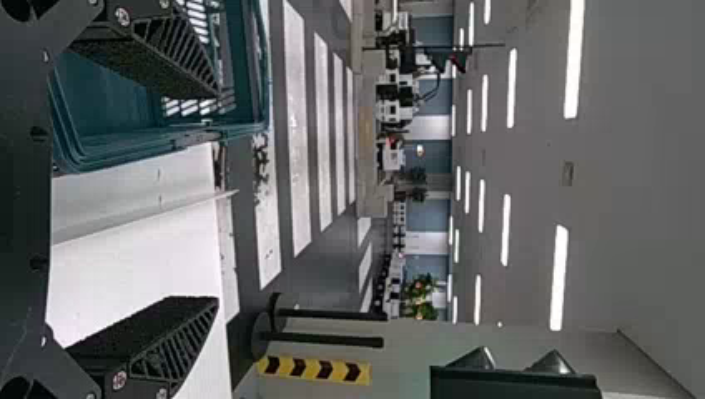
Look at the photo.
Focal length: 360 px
1. Along the viewing direction, how far away is the surface at column 607, row 381? (in m)
2.22
2. The surface at column 240, row 301 — depth? (in m)
2.29
3. In this picture, how far from the camera is the surface at column 634, row 163? (in m)
2.65
4. In this picture, how far from the camera is the surface at column 361, row 73? (in m)
6.38
5. Please give distance of the surface at column 371, row 233 from the surface at column 626, row 193. (in m)
6.32
6. Seen from the camera, which is farther off, the surface at column 371, row 233 or the surface at column 626, row 193?
surface at column 371, row 233
